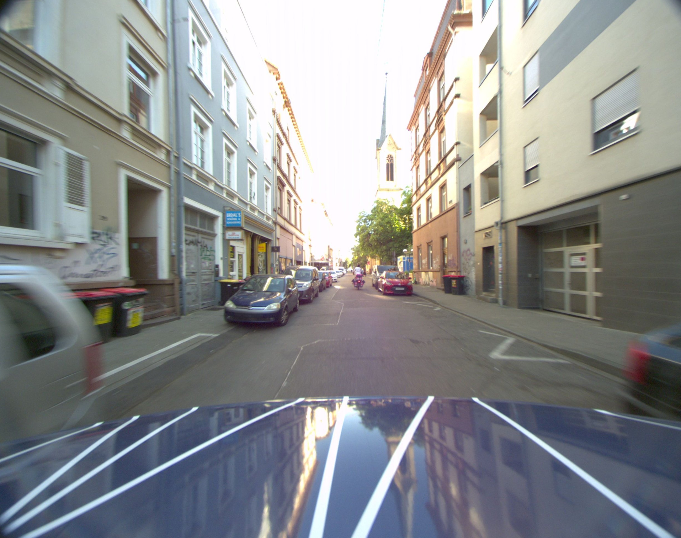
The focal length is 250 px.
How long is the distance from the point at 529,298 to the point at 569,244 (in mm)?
2241

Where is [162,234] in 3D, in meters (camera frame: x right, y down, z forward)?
(-5.29, -1.01, 7.61)

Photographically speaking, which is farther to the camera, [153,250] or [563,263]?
[563,263]

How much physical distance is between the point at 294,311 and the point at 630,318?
29.6 feet

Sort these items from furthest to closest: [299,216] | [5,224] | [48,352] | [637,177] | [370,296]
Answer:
1. [299,216]
2. [370,296]
3. [5,224]
4. [637,177]
5. [48,352]

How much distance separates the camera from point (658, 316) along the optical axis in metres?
4.91

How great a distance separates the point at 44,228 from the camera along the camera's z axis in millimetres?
4776

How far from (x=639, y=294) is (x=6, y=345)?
9095 millimetres

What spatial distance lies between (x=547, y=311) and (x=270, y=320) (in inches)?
376

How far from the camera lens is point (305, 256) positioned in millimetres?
31099

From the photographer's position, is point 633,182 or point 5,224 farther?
point 5,224

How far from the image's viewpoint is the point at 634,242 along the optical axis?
532cm

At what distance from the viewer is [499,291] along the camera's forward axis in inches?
405

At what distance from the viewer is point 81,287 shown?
5530 mm

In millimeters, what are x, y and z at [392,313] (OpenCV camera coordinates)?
(1912, 1639, 9165)

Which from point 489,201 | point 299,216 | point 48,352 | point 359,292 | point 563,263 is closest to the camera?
point 48,352

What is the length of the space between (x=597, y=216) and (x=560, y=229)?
4.16 ft

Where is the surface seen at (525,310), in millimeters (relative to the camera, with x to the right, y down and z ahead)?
(6803, 1537, 9061)

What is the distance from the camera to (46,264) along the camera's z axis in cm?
477

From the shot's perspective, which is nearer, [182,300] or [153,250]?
[153,250]

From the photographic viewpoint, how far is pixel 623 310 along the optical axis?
5548 mm

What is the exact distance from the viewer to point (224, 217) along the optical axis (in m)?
11.0

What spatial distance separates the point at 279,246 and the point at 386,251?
19.0 metres
